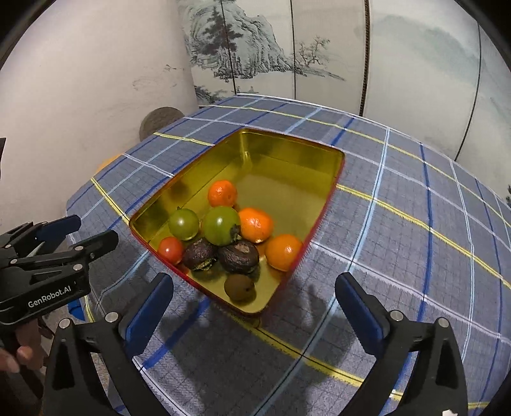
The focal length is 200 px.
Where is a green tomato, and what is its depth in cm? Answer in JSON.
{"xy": [220, 223], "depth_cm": 17.0}
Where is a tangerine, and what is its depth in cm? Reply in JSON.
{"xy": [283, 249], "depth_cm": 17.1}
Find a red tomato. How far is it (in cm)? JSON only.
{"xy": [171, 247], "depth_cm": 18.7}
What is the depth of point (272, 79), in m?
1.020
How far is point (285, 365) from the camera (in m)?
0.131
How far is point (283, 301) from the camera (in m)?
0.170
